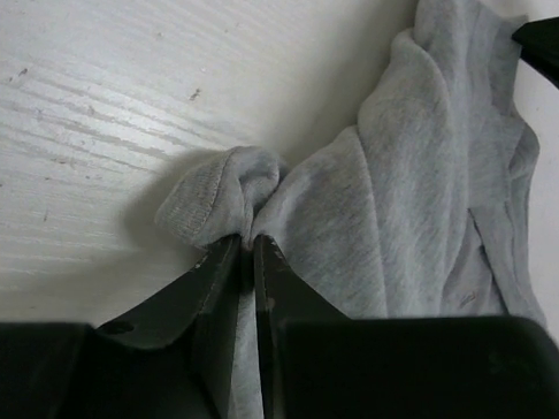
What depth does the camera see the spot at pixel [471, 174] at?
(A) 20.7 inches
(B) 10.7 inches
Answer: (B)
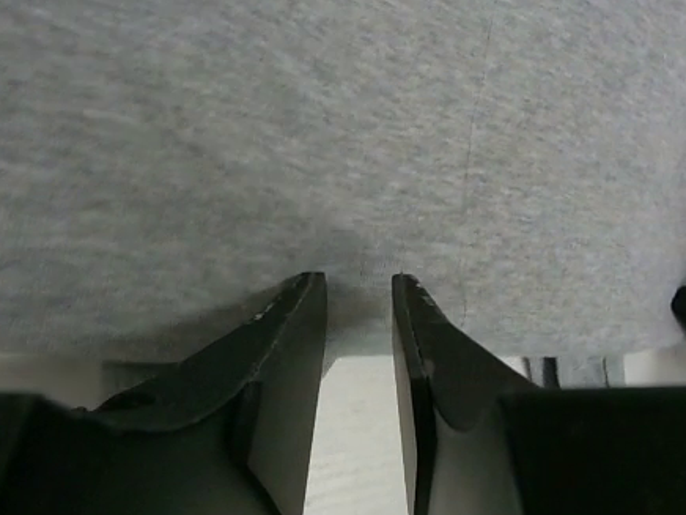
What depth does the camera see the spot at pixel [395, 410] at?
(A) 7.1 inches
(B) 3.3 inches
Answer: (A)
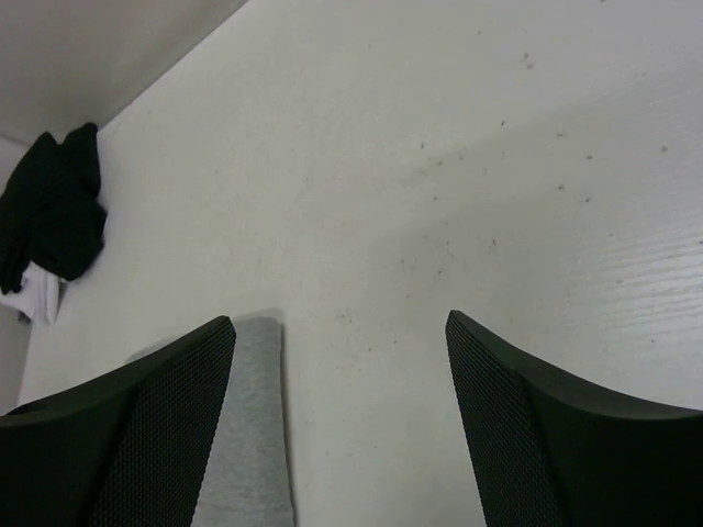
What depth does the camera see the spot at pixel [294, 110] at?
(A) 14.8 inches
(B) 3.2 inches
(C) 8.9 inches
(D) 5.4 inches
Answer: (A)
